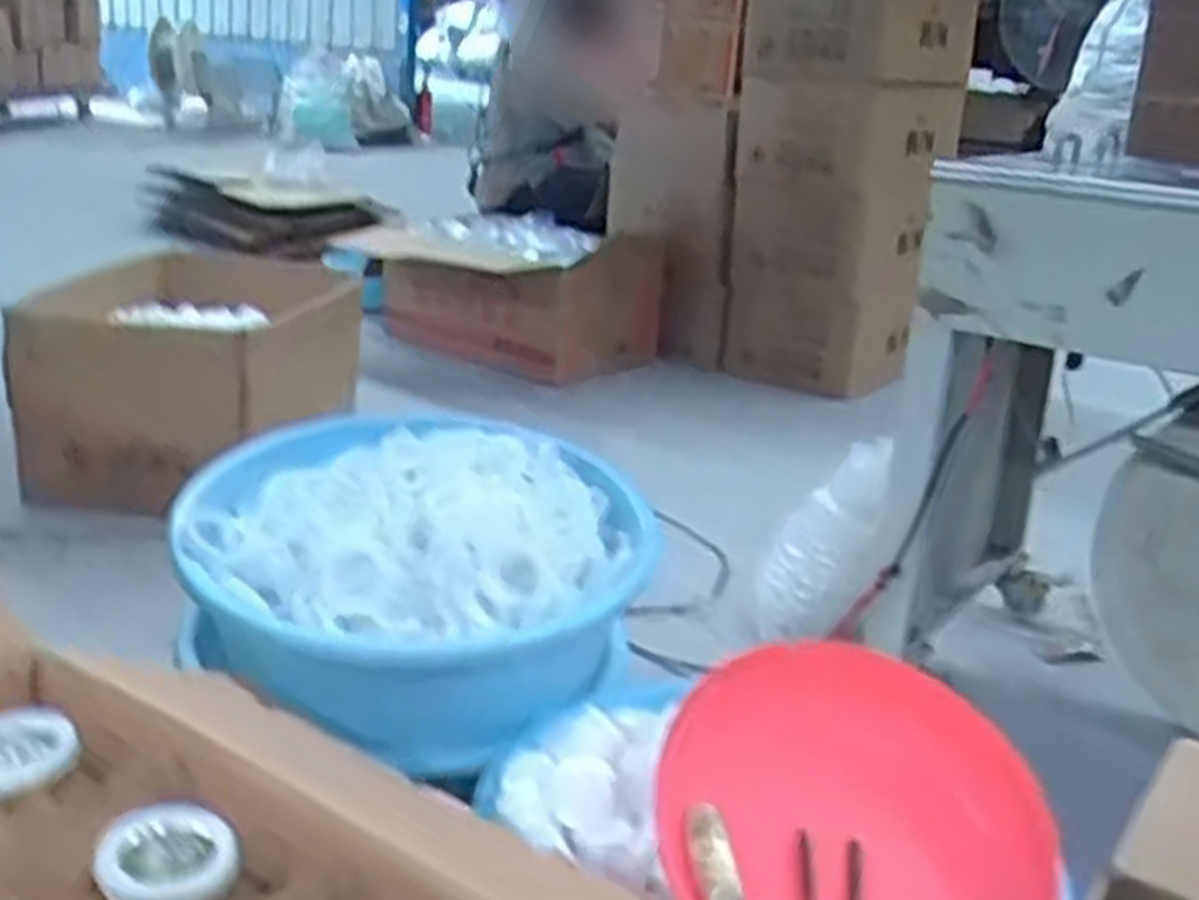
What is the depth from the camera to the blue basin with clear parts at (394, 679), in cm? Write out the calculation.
Opposite edges: (171, 558), (661, 558)
Actual size across the line of sight ≈ 38.6 cm
Size in the image = 661 - 171 = 490 px
Focal length ≈ 1220 px
Depth = focal length · actual size / size in the image = 1220 · 38.6 / 490 = 96.1 cm
